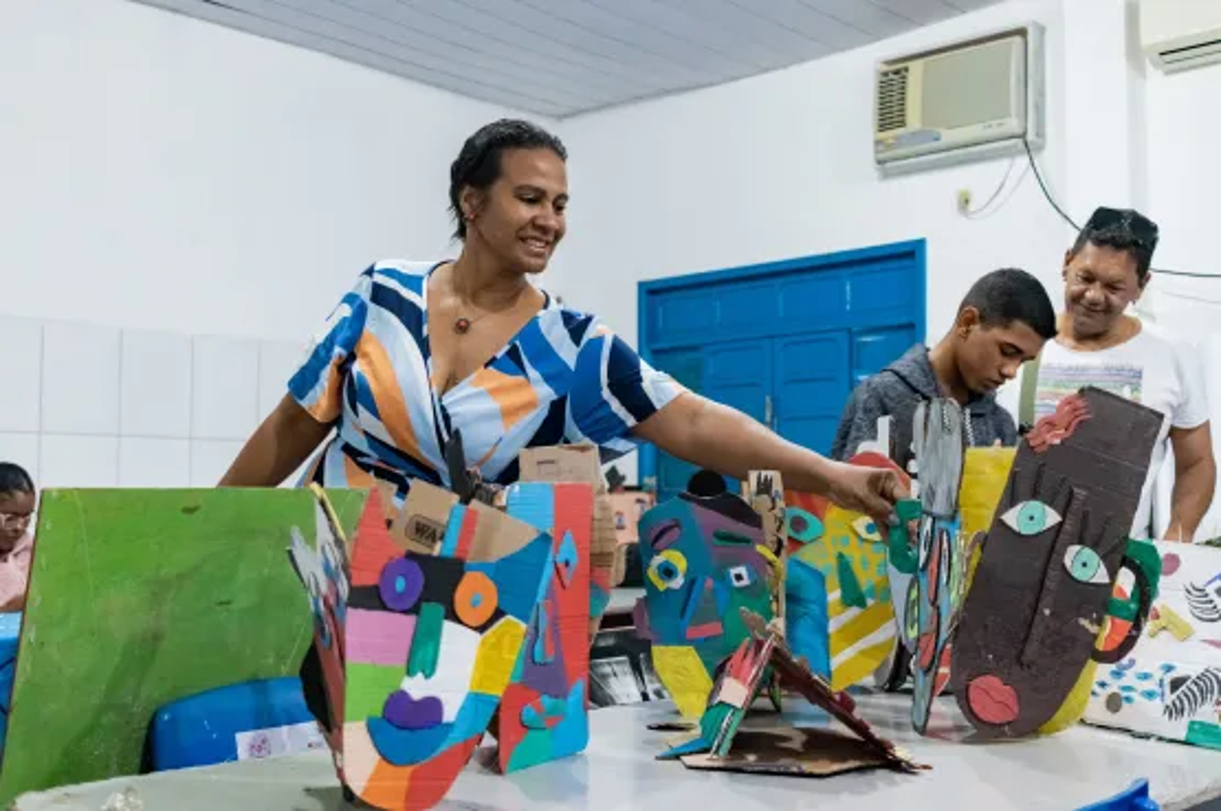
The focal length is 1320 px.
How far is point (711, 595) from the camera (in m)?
1.34
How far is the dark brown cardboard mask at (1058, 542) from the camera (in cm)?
130.6
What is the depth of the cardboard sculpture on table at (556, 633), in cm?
115.7
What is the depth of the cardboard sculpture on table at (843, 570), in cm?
150.4
